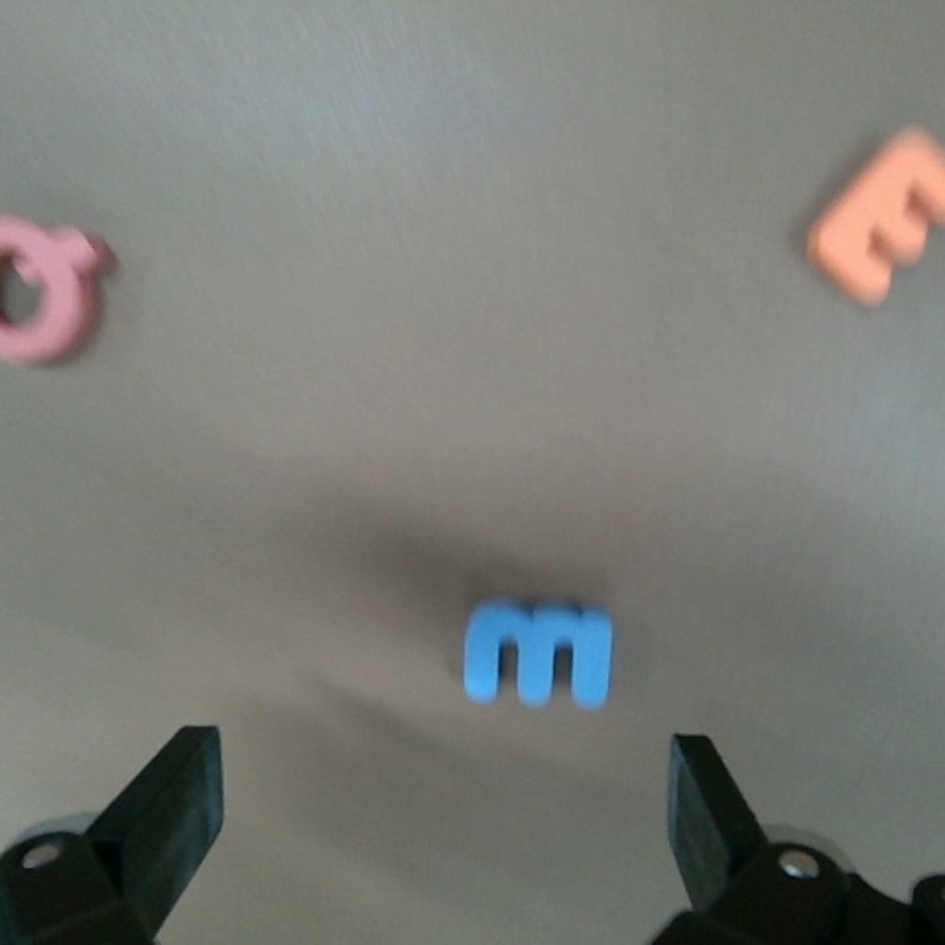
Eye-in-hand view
Q: Reading the objects left to right like words in a sentence, does the blue letter at column 538, row 652 come before or after the pink letter at column 18, row 290?
A: After.
Q: If a tracker's offset is estimated x minus true x (rightward positive), and it put the estimate on the pink letter at column 18, row 290 when the truth was the blue letter at column 538, row 652, is the offset positive or negative?
A: Negative.
